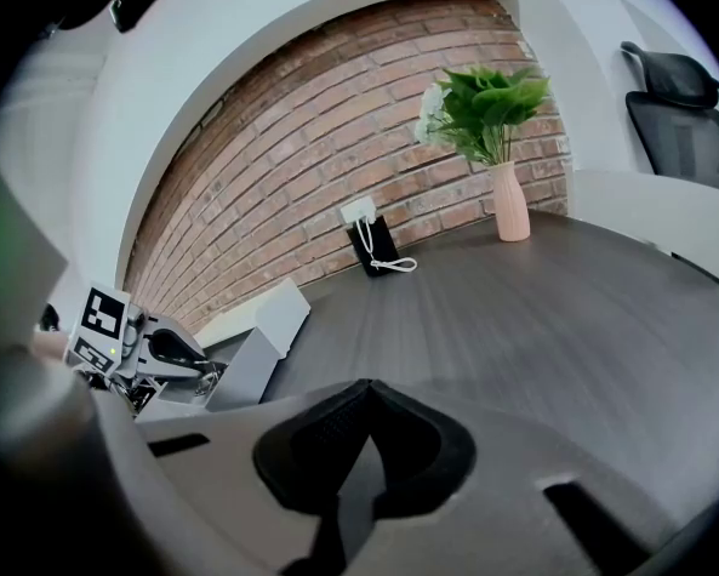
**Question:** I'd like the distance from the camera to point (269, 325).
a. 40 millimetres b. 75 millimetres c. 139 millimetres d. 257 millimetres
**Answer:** d

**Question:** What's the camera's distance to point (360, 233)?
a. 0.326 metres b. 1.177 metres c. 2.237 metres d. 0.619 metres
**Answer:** a

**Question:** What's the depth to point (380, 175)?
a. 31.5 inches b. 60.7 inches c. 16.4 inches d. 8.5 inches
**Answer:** c

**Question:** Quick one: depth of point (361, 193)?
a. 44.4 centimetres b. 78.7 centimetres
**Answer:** a

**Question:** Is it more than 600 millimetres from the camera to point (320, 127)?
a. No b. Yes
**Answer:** a

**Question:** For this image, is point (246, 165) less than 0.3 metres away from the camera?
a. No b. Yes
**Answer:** a

